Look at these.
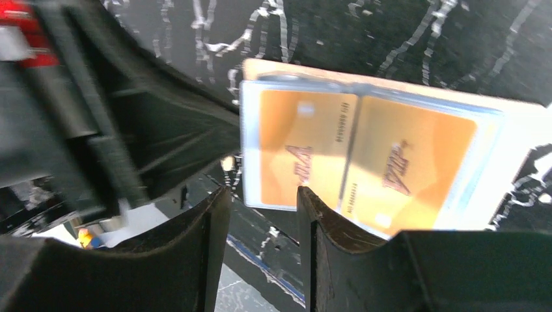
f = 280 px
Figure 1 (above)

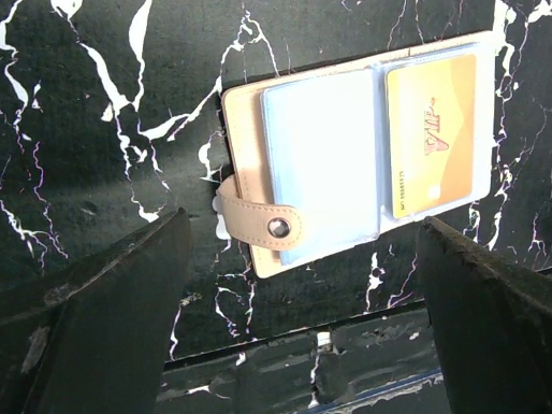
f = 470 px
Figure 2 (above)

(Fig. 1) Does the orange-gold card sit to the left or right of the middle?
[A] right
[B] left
A

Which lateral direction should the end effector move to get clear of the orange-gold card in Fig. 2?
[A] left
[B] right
A

